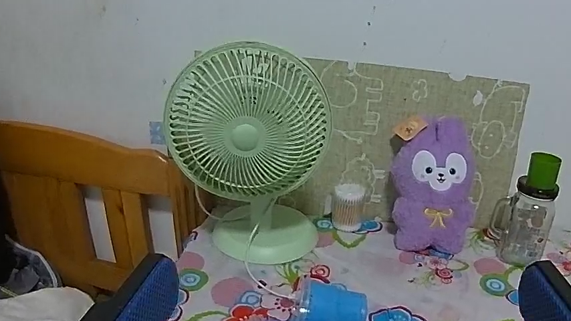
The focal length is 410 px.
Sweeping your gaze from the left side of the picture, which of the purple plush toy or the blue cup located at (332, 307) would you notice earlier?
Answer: The blue cup.
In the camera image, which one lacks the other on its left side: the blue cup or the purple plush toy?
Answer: The blue cup.
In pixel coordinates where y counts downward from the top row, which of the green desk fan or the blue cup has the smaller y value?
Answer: The green desk fan.
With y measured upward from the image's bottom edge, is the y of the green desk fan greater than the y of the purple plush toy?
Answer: Yes.
